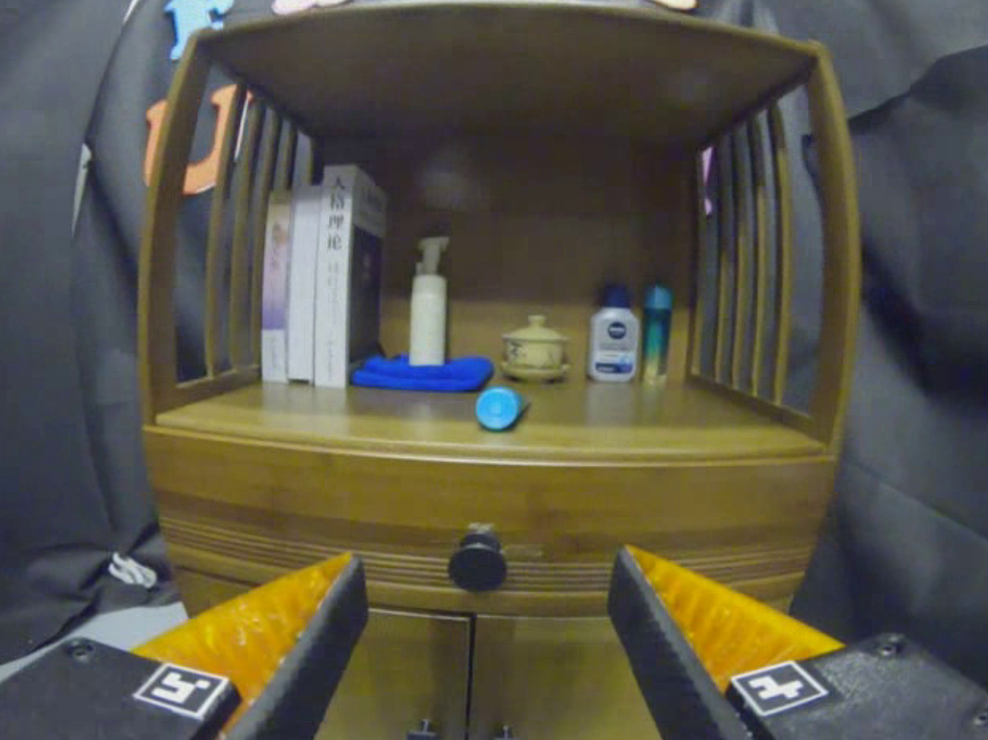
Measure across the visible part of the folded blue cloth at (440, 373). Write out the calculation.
True span: about 16.0 cm
Edges: (352, 373), (492, 373)
Apparent span = 492 - 352 = 140 px
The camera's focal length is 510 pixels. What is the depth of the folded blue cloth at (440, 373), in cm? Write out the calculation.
Distance from the camera = focal length * true span / apparent span = 510 * 16.0 / 140 = 58.3 cm
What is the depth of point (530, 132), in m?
0.647
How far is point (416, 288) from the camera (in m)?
0.670
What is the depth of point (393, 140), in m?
0.683
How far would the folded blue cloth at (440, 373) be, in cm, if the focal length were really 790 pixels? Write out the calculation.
Distance from the camera = focal length * true span / apparent span = 790 * 16.0 / 140 = 90.3 cm
